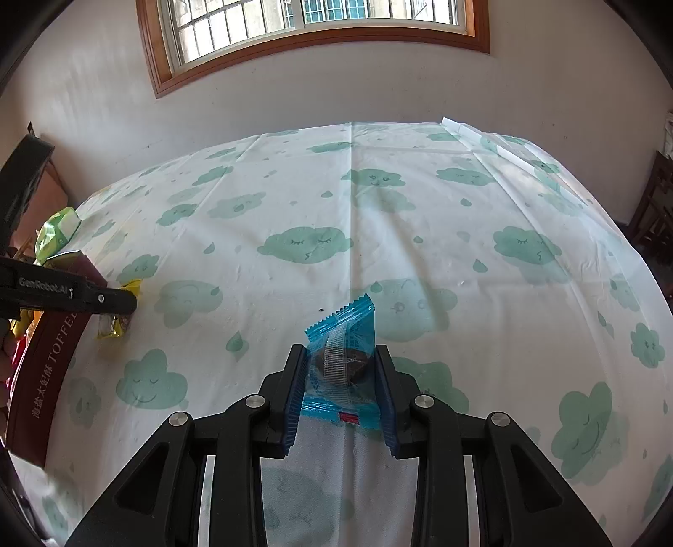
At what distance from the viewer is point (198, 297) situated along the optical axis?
0.17 metres

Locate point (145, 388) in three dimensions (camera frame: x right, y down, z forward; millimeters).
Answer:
(-126, 68, 125)

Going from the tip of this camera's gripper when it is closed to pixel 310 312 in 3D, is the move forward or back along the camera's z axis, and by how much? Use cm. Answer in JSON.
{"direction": "forward", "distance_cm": 2.5}

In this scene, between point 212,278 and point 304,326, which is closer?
point 304,326

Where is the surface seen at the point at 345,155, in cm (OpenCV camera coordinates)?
(1.0, -16.9, 30.7)

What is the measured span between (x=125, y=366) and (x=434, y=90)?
1.20 meters

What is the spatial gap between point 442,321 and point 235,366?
121 mm

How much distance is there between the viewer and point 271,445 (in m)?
0.06

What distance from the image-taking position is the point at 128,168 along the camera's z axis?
110.3 centimetres

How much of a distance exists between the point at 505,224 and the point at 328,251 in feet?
0.52

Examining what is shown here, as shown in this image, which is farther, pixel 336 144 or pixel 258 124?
pixel 258 124

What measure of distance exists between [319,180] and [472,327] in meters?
0.21

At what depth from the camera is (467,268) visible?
16.3 centimetres

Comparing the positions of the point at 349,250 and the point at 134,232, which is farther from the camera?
the point at 134,232

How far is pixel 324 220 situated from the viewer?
21.4cm

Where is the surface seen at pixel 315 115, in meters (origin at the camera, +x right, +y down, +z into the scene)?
(-0.092, -0.715, 0.926)

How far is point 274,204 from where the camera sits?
242 millimetres

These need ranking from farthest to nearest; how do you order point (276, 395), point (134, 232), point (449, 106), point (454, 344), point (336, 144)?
1. point (449, 106)
2. point (336, 144)
3. point (134, 232)
4. point (454, 344)
5. point (276, 395)

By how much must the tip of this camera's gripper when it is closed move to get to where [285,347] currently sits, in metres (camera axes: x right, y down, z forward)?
(-0.030, -0.002, 0.011)

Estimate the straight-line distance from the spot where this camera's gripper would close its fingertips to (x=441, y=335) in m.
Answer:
0.06

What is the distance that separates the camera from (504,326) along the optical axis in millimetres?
131

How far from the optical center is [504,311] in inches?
5.39

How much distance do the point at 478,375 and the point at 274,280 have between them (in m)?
0.14

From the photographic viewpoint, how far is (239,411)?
70 millimetres

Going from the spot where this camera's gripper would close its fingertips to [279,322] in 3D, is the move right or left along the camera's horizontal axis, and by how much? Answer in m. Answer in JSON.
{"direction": "left", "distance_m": 0.036}

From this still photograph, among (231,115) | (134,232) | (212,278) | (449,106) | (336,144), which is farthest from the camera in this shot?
(231,115)

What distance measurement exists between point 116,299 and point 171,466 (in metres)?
0.16
